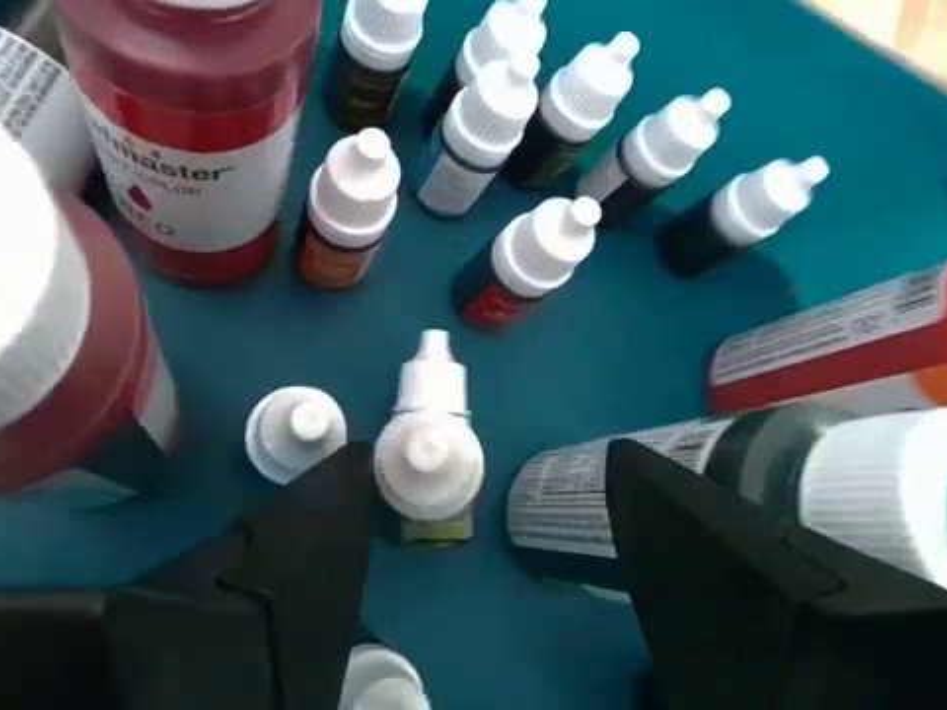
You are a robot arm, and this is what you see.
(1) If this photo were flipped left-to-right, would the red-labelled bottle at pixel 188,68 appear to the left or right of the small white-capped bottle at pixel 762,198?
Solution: right
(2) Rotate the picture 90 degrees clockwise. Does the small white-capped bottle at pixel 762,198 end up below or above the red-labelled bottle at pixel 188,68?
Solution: below
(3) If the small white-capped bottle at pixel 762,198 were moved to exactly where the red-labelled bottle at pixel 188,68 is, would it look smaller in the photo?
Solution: no
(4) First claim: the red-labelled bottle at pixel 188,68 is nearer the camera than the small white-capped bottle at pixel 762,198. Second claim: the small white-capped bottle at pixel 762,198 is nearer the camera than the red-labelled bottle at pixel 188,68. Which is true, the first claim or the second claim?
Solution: the first claim
